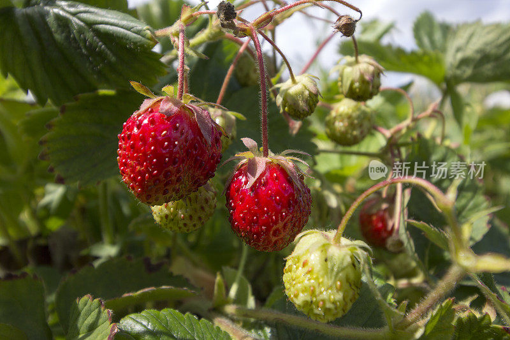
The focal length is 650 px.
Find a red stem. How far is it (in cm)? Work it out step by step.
Pixel: (262, 92)
Edge pixels: (256, 30), (266, 156)
Apparent size = √((266 - 256)² + (156 - 30)²) = 126 px
Real size ≈ 3.1 cm
Distance from the camera = focal length · real size / apparent size = 650 · 3.1 / 126 = 16.0 cm
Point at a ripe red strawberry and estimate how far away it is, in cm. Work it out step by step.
Pixel: (266, 201)
Edge pixels: (251, 140), (276, 249)
Apparent size = √((276 - 251)² + (249 - 140)²) = 112 px
Real size ≈ 2.7 cm
Distance from the camera = focal length · real size / apparent size = 650 · 2.7 / 112 = 15.7 cm
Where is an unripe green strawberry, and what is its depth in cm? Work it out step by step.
Pixel: (324, 274)
Edge pixels: (313, 319), (335, 230)
Apparent size = √((335 - 313)² + (319 - 230)²) = 92 px
Real size ≈ 2.0 cm
Distance from the camera = focal length · real size / apparent size = 650 · 2.0 / 92 = 14.1 cm
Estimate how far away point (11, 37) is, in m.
0.183
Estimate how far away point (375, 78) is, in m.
0.192
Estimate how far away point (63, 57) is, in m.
0.181
